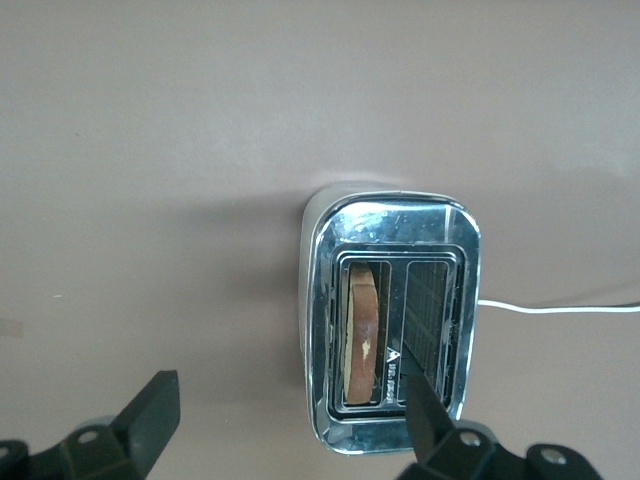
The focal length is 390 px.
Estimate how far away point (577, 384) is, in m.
0.593
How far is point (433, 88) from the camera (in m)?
0.490
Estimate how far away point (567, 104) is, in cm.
51.1
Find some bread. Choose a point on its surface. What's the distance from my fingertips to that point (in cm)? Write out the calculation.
Where the fingertips would meet: pixel (297, 382), depth: about 16.4 cm
Bread: pixel (358, 367), depth: about 30.6 cm
Ahead = object depth - fingertip depth = 30.6 - 16.4 = 14.2 cm
Right of the fingertips: about 3.9 cm
Down from the fingertips: about 4.0 cm
Distance = sqrt(ahead^2 + right^2 + down^2) = sqrt(14.2^2 + 3.9^2 + 4.0^2) = 15.3 cm
